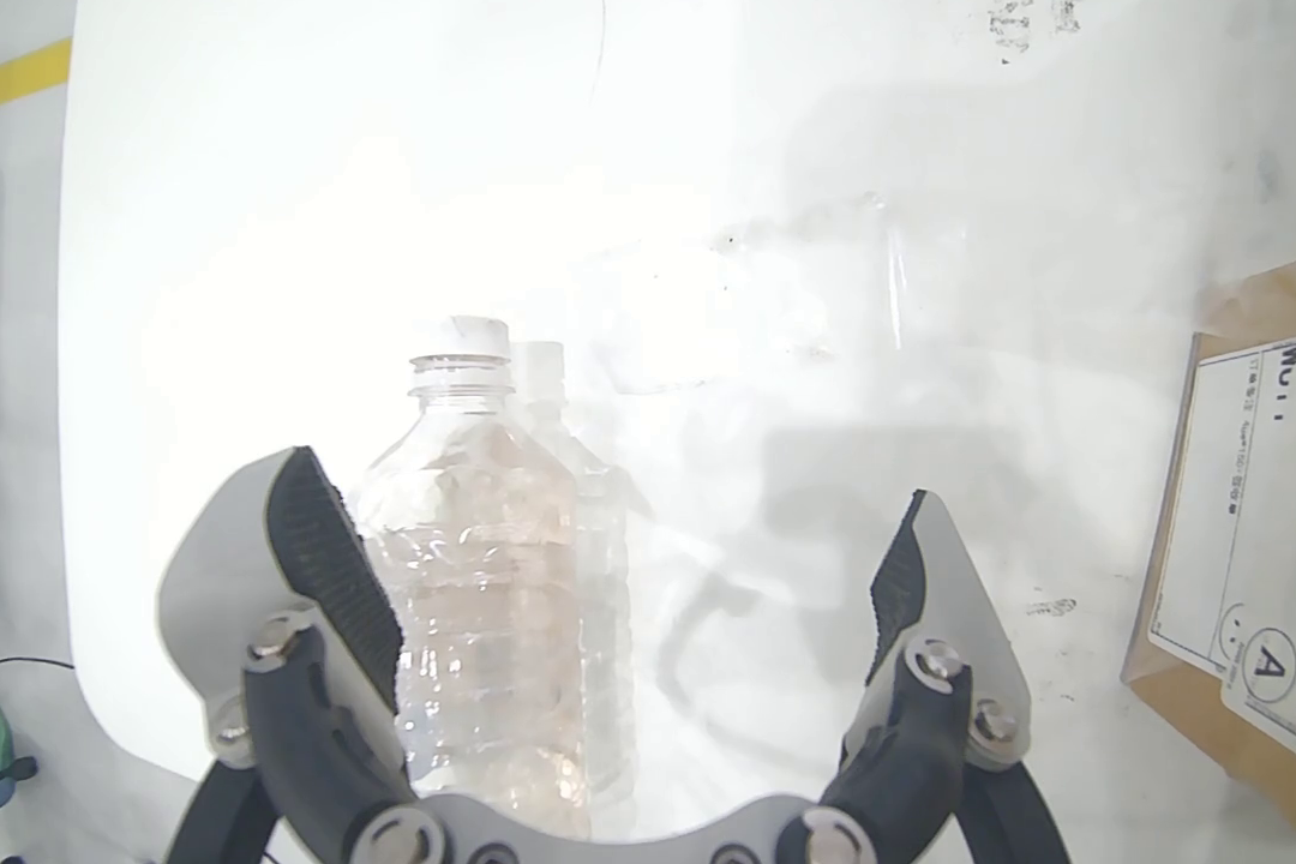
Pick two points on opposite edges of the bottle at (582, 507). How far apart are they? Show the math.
True span ≈ 16.3 cm
Endpoints: (553, 344), (633, 790)
Span in the image = √((633 − 553)² + (790 − 344)²) = 453 px
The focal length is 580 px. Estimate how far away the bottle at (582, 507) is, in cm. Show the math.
Depth = focal length × true span / span in the image = 580 × 16.3 / 453 = 20.9 cm
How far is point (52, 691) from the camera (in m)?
1.30
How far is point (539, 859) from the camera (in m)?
0.06
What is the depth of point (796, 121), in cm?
16.9
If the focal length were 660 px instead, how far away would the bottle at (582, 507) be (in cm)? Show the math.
Depth = focal length × true span / span in the image = 660 × 16.3 / 453 = 23.7 cm
